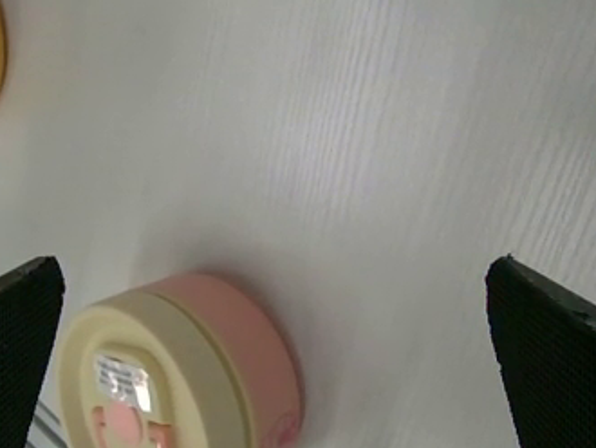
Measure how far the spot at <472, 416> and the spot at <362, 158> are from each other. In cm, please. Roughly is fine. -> Approximately 12cm
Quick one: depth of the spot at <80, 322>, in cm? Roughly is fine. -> Approximately 34cm
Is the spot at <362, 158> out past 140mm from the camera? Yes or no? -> Yes
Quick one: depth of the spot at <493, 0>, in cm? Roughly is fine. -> Approximately 25cm
